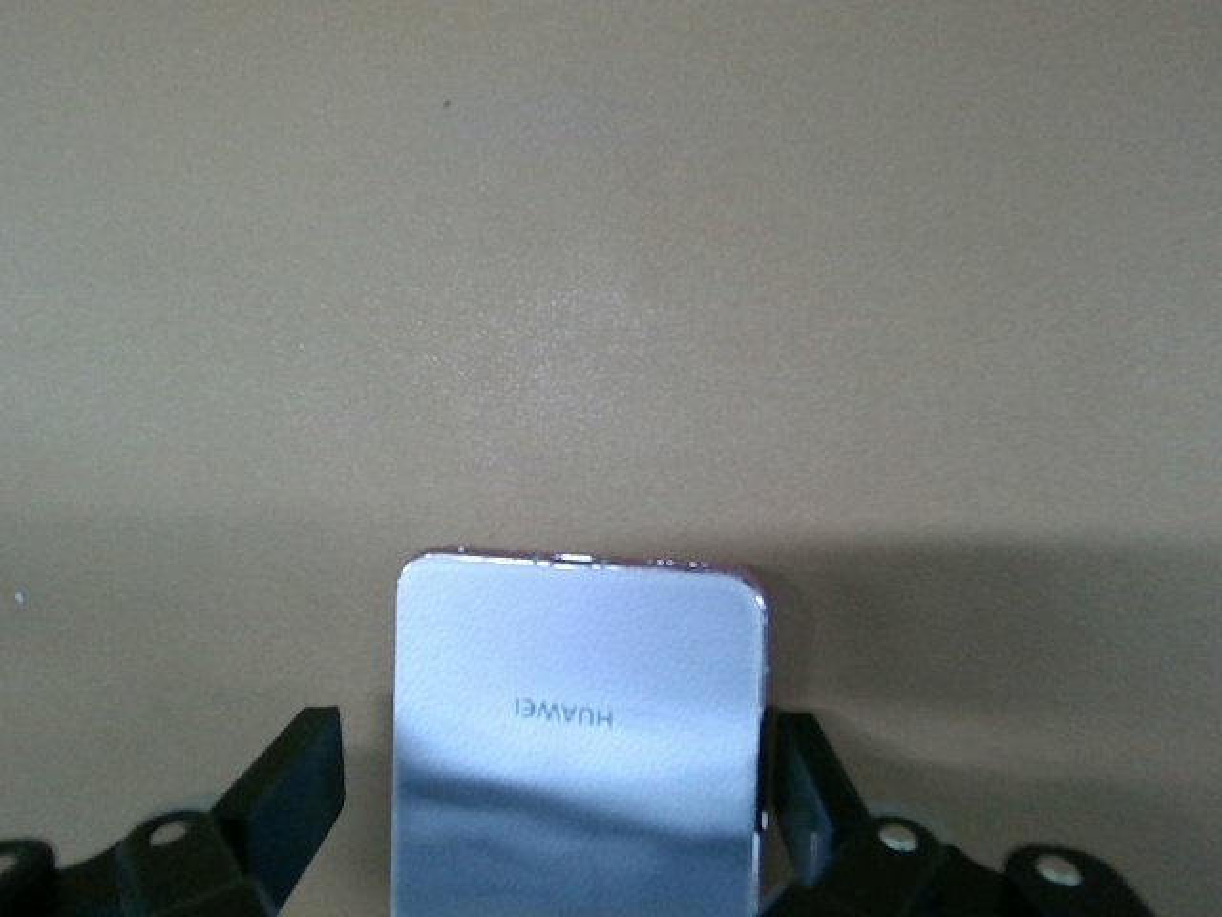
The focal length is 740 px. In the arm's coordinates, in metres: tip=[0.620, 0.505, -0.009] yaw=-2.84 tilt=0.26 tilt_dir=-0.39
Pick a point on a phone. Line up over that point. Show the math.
Phone: at (575, 755)
Spot straight below the gripper: (567, 730)
Error right in the image ≈ 0.008 m
Error up in the image ≈ 0.003 m
Image right, in the arm's axes = (cos(yaw), sin(yaw)) = (cos(-2.84), sin(-2.84)) = (-0.955, -0.297)
Image up, in the arm's axes = (-sin(yaw), cos(yaw)) = (0.297, -0.955)
Move = error right * image right + error up * image up = 0.008 * (-0.955, -0.297) + 0.003 * (0.297, -0.955) = (-0.007, -0.005) m
New position = tip + move = (0.620, 0.505) + (-0.007, -0.005) = (0.613, 0.500) m
Length of the move = sqrt((-0.007)^2 + (-0.005)^2) = 0.009 m
Lined up already (within 0.02 m)? 0.009 < 0.02, so yes
